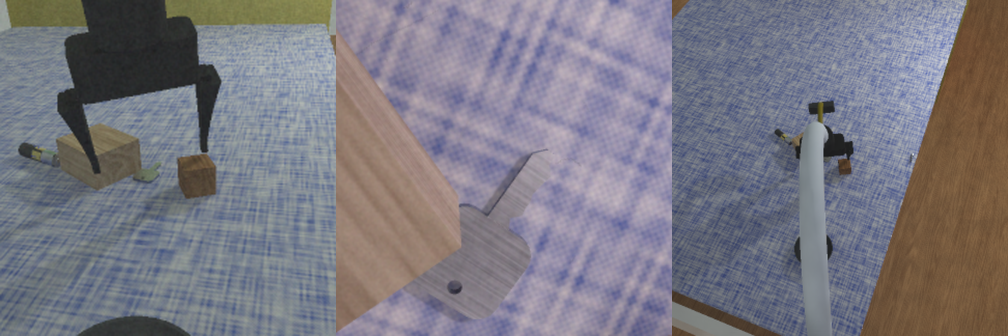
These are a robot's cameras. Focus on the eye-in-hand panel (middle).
**Question:** Is pixel 478,183 or is pixel 439,195 the farther one from the camera?
a: pixel 439,195 b: pixel 478,183
**Answer:** b: pixel 478,183

**Question:** Find the real distance, not the image one, between the key at 488,247 and pixel 466,53.
a: 1.3 cm b: 0.7 cm c: 2.6 cm d: 5.0 cm
**Answer:** d: 5.0 cm

**Question:** Who is nearer to the camera, pixel 336,64 or pixel 436,82?
a: pixel 336,64 b: pixel 436,82
**Answer:** a: pixel 336,64

**Question:** Pixel 424,4 and pixel 337,130: which one is nearer to the camera?
a: pixel 424,4 b: pixel 337,130
**Answer:** b: pixel 337,130

**Question:** Looking at this photo, what's the depth of the key at 488,247?
a: 7.3 cm b: 15.0 cm
**Answer:** b: 15.0 cm

**Question:** Is pixel 466,53 less than 8 cm out from the lens?
a: No b: Yes
**Answer:** a: No

**Question:** how far is it pixel 436,82 to pixel 337,130
a: 4.5 cm b: 3.2 cm
**Answer:** a: 4.5 cm

